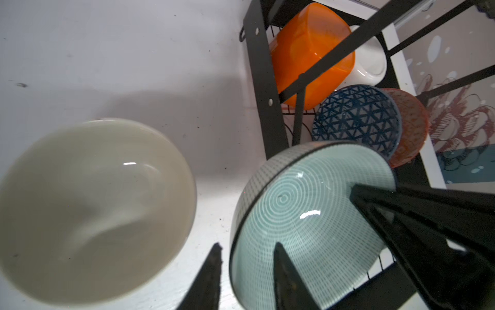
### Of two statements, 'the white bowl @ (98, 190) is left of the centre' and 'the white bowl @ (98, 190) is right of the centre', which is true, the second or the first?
the first

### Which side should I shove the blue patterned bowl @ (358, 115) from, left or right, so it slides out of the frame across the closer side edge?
left

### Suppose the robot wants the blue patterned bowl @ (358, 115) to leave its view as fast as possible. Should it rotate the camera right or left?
left

